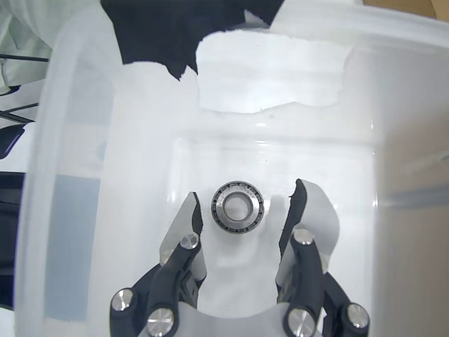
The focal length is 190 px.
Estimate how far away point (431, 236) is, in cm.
10.1
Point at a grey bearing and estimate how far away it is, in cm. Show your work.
Location: (238, 209)
Endpoints: (211, 207), (263, 207)
Apparent size = 263 - 211 = 52 px
Physical size ≈ 3.9 cm
Depth = focal length × physical size / apparent size = 190 × 3.9 / 52 = 14.2 cm
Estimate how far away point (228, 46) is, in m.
0.075
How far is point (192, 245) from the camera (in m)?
0.084
